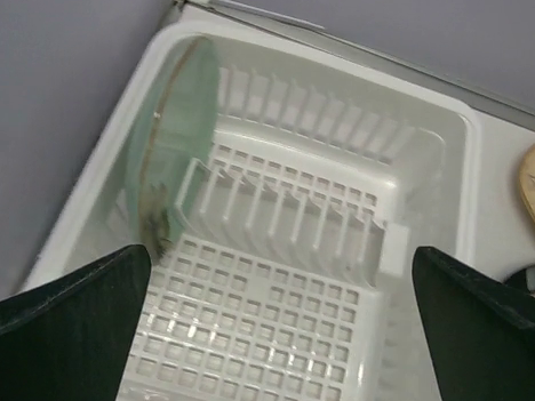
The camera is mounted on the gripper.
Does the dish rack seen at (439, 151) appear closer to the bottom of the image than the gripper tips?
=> No
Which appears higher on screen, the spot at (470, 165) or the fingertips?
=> The spot at (470, 165)
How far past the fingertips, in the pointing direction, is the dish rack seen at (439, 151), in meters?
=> Approx. 0.249 meters
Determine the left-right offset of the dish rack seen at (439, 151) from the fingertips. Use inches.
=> Right: 5.9 inches
